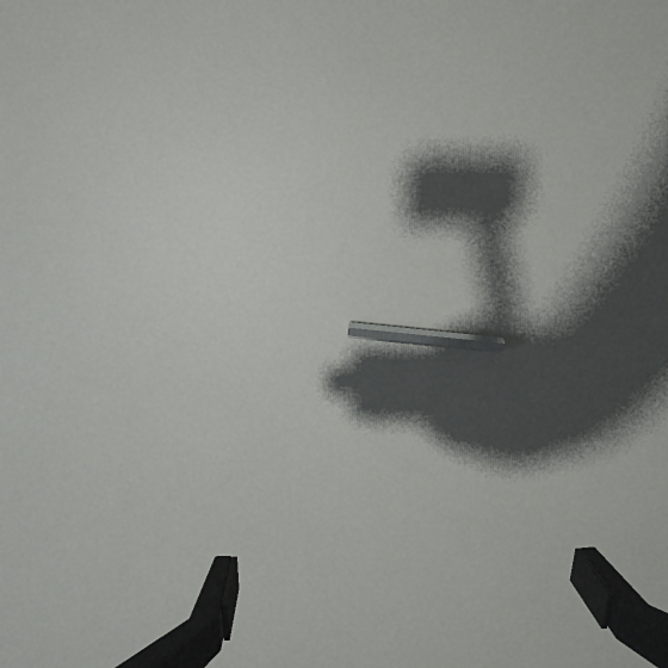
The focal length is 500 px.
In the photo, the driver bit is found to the right of the gripper.
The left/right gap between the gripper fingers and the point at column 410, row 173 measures 2.8 cm to the right.
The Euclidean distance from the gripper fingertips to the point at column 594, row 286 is 20.6 cm.
